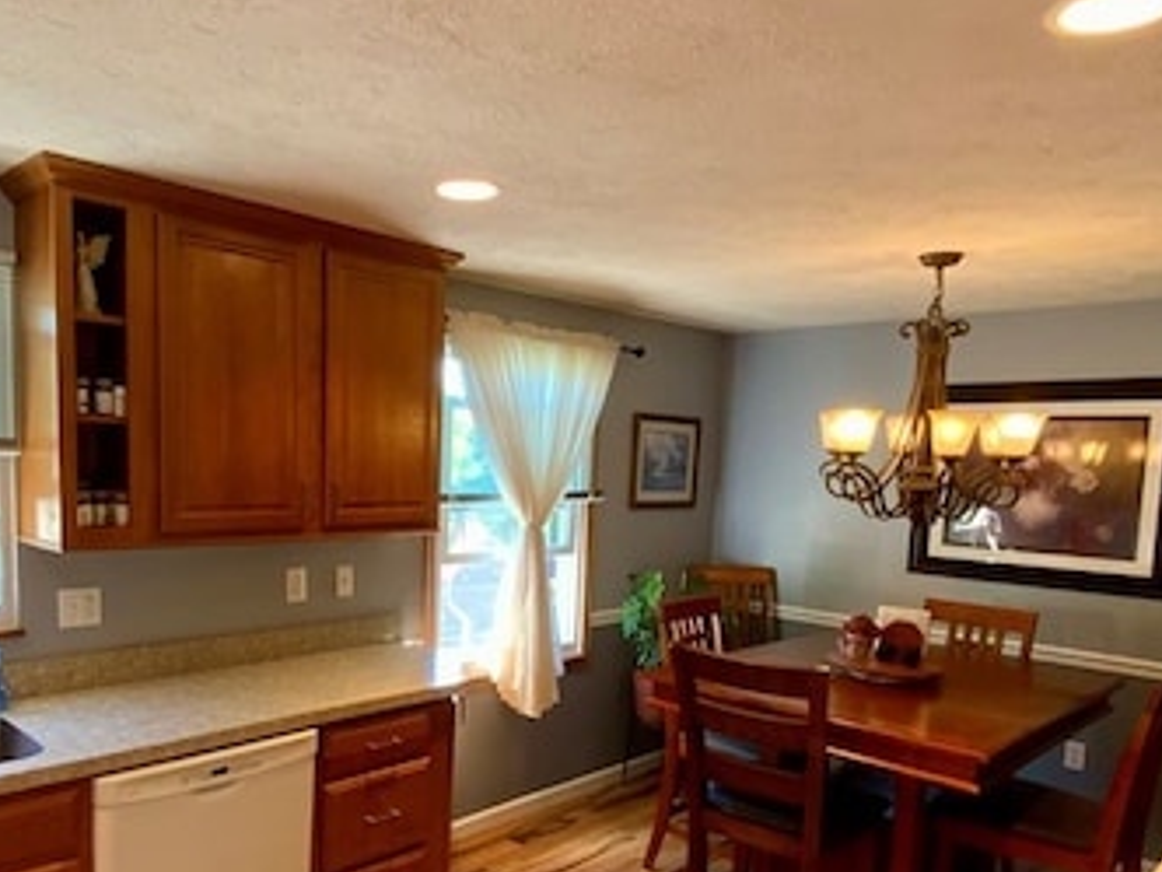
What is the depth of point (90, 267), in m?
2.361
